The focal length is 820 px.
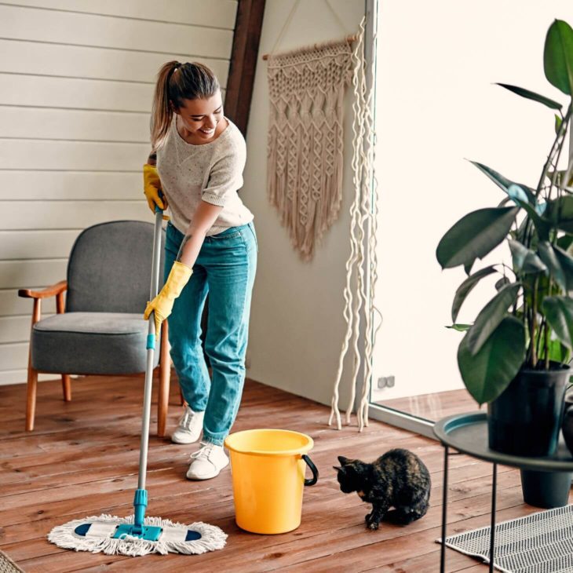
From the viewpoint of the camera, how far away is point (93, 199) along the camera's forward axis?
12.5ft

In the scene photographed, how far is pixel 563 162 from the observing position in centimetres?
279

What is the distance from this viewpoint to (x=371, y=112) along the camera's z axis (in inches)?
129

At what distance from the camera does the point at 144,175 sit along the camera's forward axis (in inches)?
109

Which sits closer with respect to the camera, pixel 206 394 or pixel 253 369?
pixel 206 394

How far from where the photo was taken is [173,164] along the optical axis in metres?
2.56

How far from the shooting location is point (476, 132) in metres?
2.92

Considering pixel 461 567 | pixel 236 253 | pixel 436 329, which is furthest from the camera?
pixel 436 329

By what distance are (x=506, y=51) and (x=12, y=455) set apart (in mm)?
2193

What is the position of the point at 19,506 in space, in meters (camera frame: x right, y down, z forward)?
(-0.77, 0.64, 2.37)

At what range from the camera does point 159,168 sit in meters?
2.59

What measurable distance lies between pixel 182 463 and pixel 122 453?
0.25 meters

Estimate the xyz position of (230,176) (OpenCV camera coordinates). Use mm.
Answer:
(-169, -331, 2459)

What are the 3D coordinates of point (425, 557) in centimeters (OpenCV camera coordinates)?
(35, 69, 207)

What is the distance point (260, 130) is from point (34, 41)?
1.11m

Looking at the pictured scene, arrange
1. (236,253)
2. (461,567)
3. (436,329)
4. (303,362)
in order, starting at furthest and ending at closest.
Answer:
(303,362)
(436,329)
(236,253)
(461,567)

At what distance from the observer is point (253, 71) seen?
3.97 m

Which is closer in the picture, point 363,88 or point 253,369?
point 363,88

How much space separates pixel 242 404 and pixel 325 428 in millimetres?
505

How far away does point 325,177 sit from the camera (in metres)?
3.50

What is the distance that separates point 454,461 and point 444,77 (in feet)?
4.62

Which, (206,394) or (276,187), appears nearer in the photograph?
(206,394)

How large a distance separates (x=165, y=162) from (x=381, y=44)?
1.19 meters
